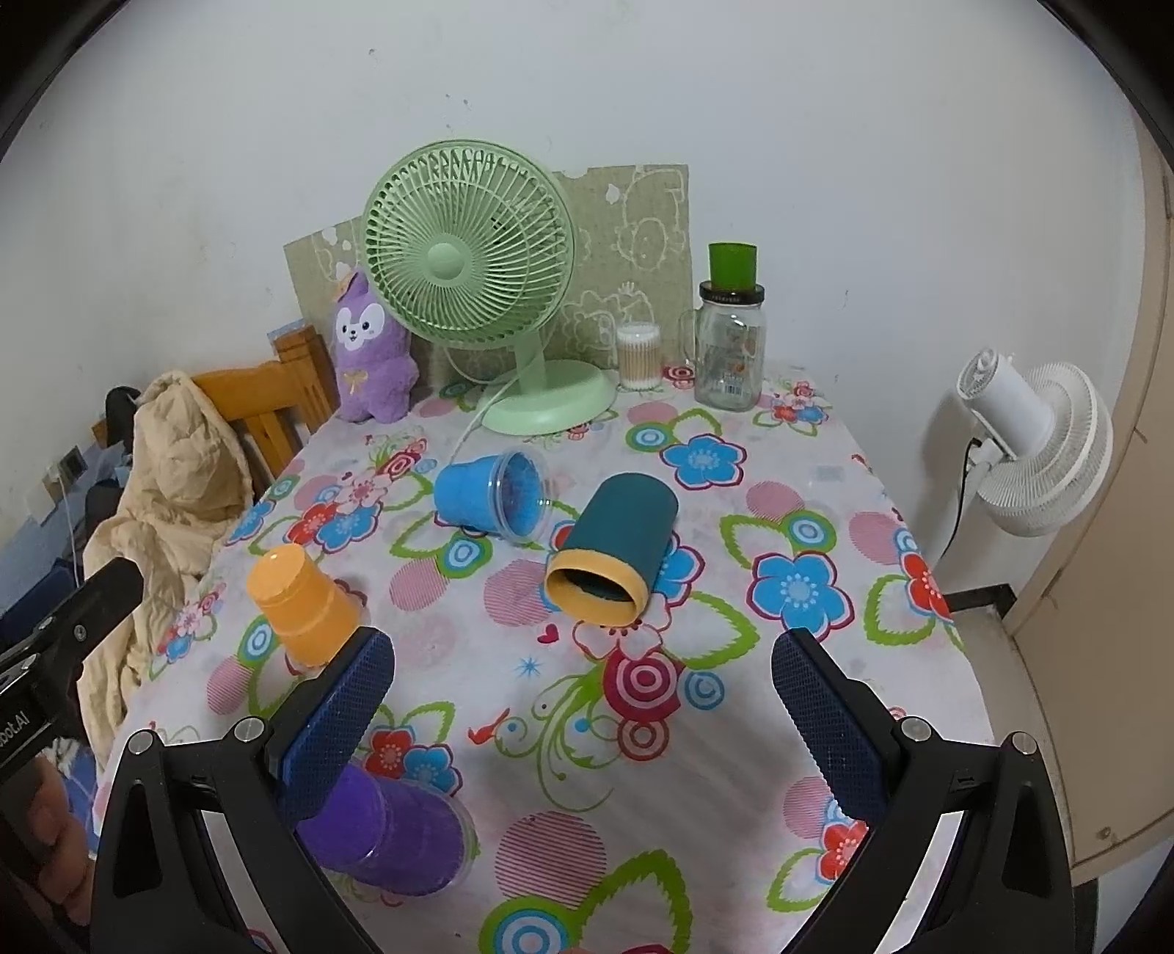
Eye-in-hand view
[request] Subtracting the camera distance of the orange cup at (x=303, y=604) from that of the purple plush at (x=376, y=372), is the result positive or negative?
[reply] positive
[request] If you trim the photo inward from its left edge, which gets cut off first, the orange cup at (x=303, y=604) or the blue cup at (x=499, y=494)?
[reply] the orange cup
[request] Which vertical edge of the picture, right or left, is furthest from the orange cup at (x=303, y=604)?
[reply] right
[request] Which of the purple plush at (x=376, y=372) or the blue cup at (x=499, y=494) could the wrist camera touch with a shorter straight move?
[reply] the blue cup
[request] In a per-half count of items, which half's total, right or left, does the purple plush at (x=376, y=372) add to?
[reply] left
